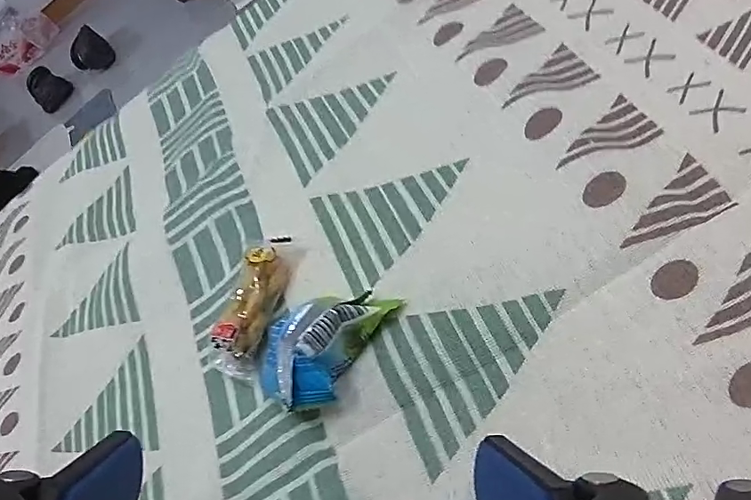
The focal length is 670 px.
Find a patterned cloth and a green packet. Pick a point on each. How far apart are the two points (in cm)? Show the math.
Patterned cloth: pixel (644, 100), depth ≈ 24.1 cm
Green packet: pixel (313, 341), depth ≈ 24.0 cm
Difference in the image plane ≈ 16.7 cm
Depth difference = 24.1 − 24.0 = 0.1 cm
Total distance = √(difference in the image plane² + depth difference²) = √(16.7² + 0.1²) = 16.7 cm
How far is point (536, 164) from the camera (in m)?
0.257
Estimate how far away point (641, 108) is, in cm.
24.0
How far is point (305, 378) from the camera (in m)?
0.236
